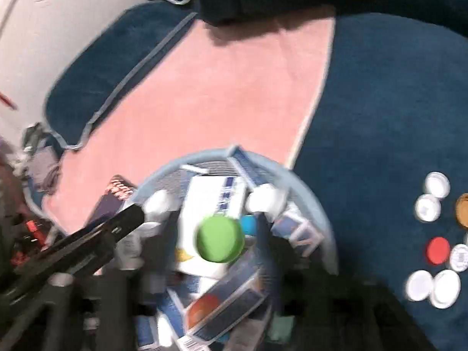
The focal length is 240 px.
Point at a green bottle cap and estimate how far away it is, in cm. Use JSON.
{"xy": [219, 238], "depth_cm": 11.2}
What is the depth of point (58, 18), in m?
0.616
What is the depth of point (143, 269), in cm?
7.6
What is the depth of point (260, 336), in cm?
13.7
